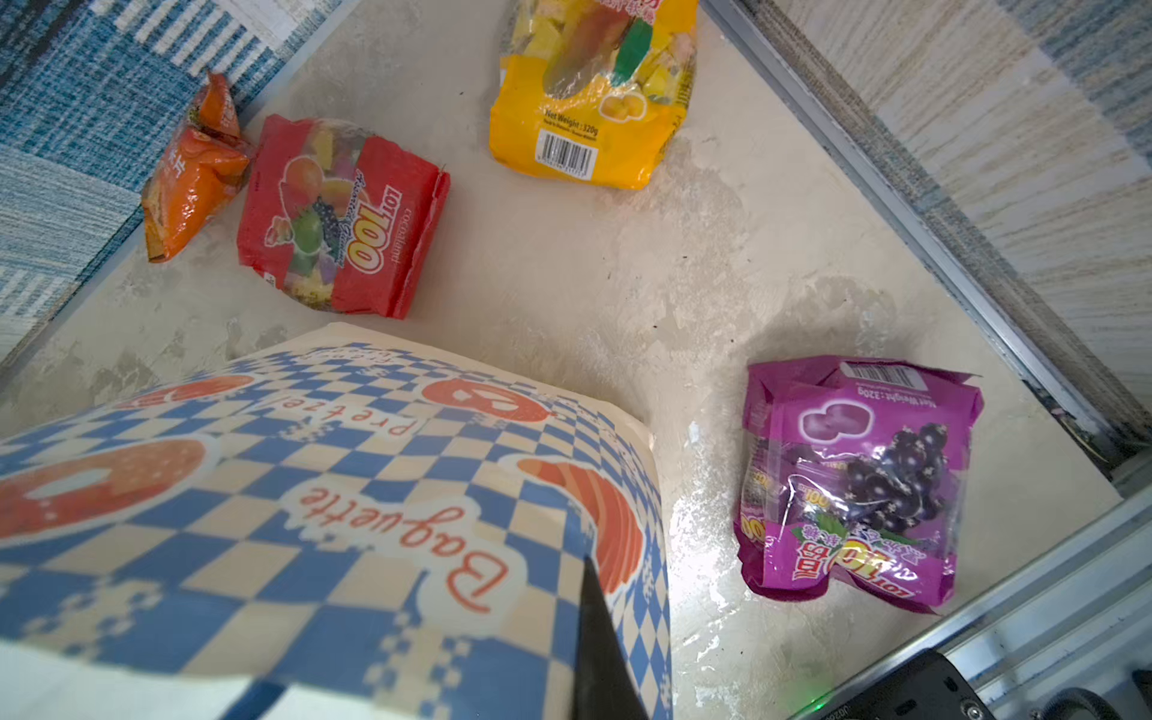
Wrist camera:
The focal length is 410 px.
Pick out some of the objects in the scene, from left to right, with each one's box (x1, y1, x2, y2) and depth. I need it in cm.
orange snack bag: [142, 74, 253, 262]; 35.9 cm
red candy bag: [238, 115, 450, 319]; 33.3 cm
yellow candy bag: [490, 0, 697, 189]; 30.3 cm
purple candy bag: [735, 356, 983, 612]; 24.7 cm

